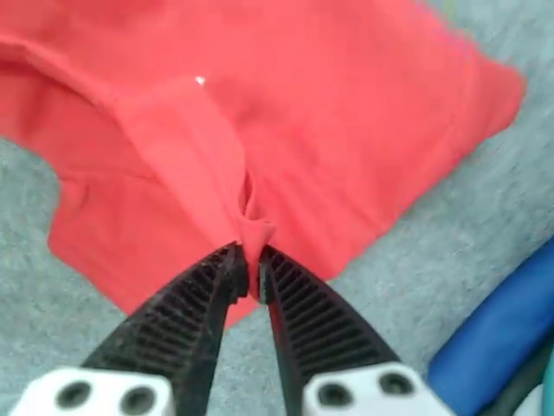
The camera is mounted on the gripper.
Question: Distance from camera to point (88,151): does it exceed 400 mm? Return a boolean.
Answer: false

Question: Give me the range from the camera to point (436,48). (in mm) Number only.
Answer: 182

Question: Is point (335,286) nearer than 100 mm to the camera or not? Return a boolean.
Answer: false

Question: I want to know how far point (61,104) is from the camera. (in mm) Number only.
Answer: 191

